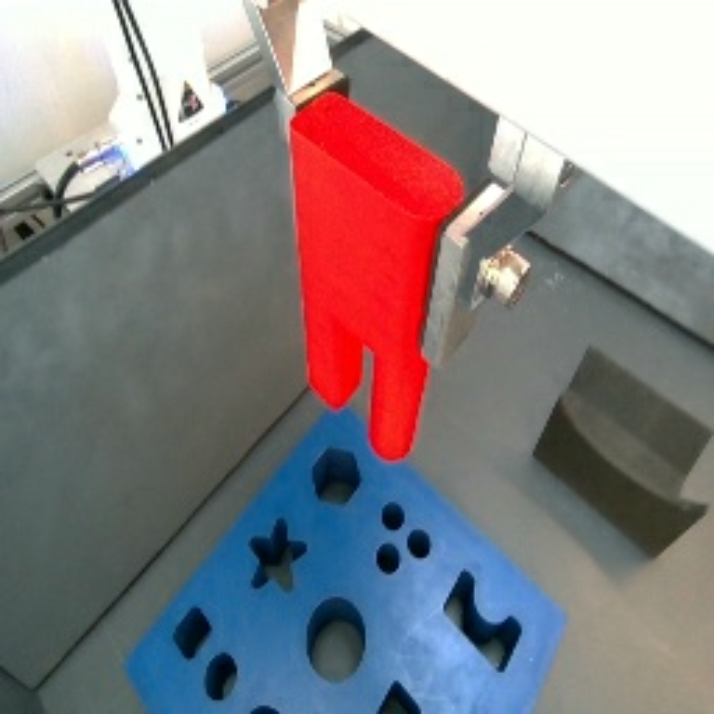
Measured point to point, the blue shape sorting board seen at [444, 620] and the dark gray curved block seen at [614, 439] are 24.2 cm apart.
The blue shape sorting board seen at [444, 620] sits 31.8 cm from the camera.
